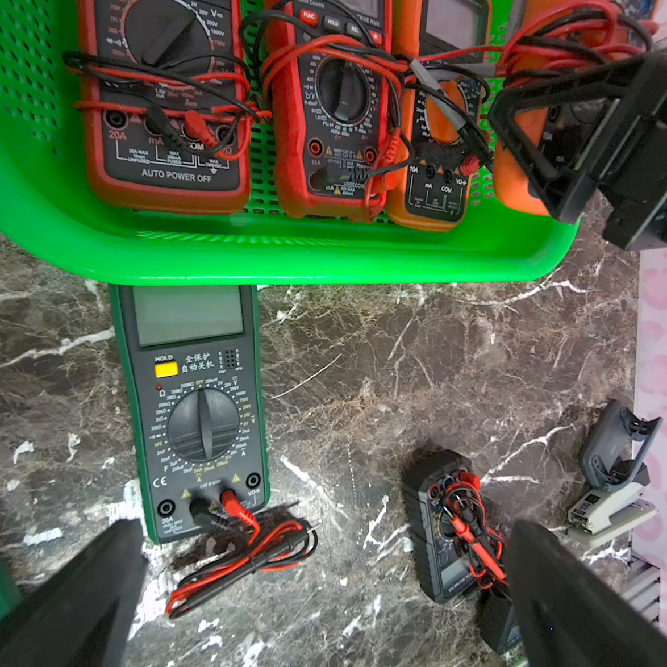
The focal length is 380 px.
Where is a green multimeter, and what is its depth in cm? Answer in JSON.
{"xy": [187, 329], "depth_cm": 23.6}
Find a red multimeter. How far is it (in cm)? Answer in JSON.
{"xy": [331, 97], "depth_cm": 23.7}
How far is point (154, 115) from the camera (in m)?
0.193
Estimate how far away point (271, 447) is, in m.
0.292
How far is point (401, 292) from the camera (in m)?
0.340
